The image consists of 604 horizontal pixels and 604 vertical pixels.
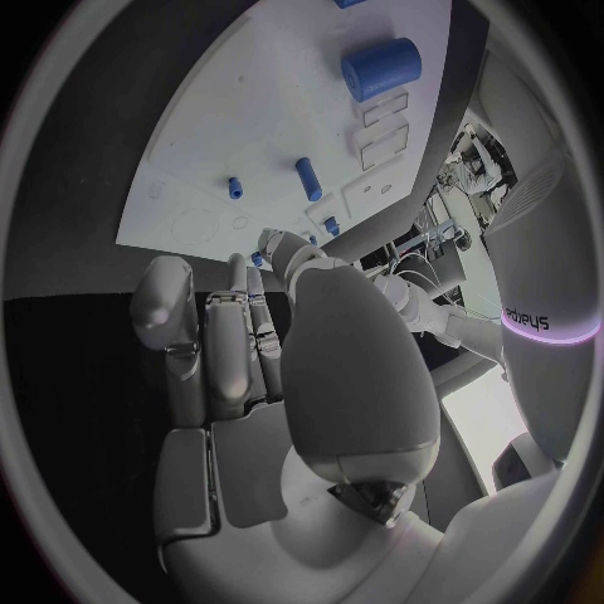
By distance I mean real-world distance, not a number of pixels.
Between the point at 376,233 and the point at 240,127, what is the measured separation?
0.522m

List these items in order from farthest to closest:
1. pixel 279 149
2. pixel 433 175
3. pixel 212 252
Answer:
1. pixel 433 175
2. pixel 212 252
3. pixel 279 149

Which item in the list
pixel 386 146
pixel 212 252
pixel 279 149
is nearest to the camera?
pixel 279 149

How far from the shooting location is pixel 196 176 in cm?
11.2

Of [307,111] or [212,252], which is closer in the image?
[307,111]

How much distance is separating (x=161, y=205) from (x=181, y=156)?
6.1 cm

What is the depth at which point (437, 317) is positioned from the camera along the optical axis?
0.461 metres

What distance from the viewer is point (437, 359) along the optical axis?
2276mm

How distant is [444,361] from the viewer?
2.182 metres

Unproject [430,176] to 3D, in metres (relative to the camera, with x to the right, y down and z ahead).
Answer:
(0.316, -0.237, 0.285)

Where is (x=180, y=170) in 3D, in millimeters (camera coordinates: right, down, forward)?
(-92, -82, 98)

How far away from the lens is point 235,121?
89mm

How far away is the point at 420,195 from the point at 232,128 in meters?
0.490

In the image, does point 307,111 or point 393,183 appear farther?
point 393,183

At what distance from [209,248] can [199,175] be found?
0.125m

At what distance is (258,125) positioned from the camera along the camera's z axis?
10.0 centimetres

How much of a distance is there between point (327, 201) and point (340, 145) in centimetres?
9.3

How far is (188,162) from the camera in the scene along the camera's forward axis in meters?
0.097

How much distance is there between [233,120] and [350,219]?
29.9 cm

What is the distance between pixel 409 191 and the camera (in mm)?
314

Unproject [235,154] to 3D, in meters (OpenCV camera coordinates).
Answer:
(-0.050, -0.097, 0.113)

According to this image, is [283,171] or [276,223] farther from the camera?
[276,223]

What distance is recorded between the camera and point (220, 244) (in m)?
0.233
